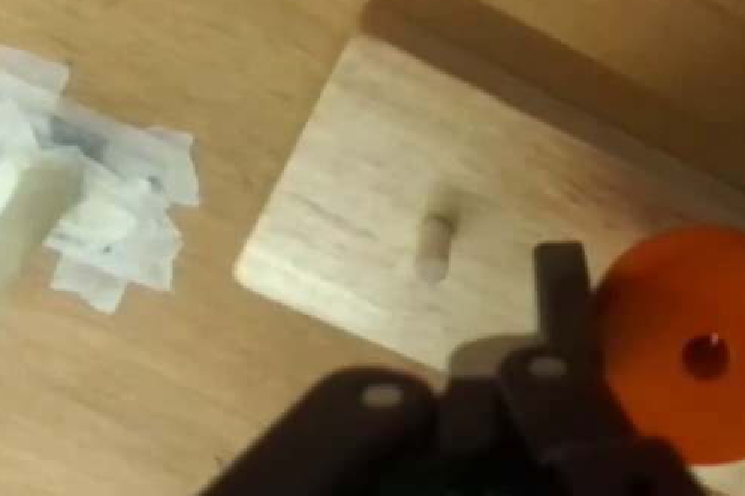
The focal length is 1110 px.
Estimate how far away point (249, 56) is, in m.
0.180
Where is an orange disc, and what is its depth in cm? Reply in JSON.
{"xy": [712, 323], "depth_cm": 15.9}
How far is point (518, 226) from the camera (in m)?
0.185
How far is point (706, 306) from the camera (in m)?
0.159
